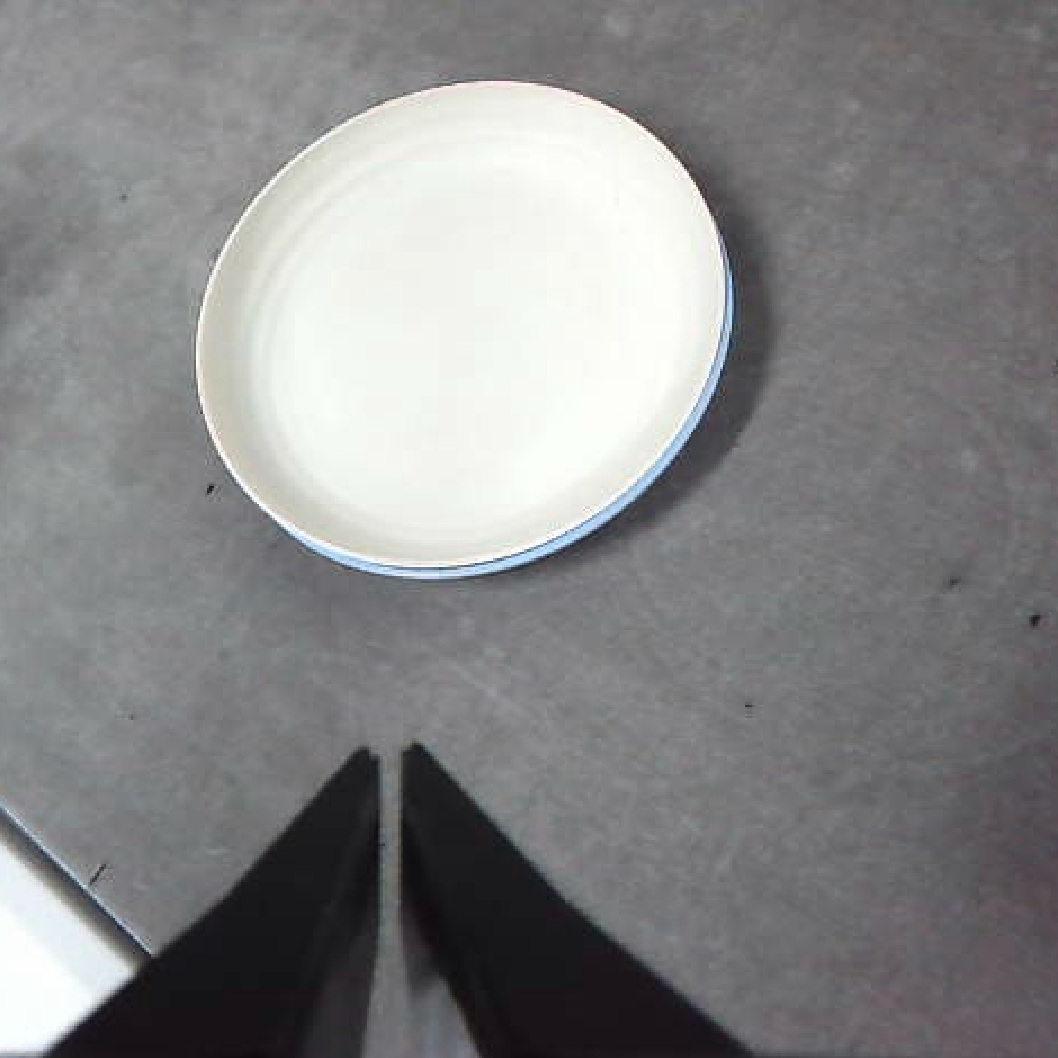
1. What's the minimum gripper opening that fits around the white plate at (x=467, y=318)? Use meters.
0.200 m
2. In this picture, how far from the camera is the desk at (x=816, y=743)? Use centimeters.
31.5 cm
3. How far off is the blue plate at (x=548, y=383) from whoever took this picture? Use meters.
0.383 m
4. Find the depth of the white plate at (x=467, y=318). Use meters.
0.408 m
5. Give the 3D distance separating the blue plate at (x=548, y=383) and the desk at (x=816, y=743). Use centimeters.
15.7 cm
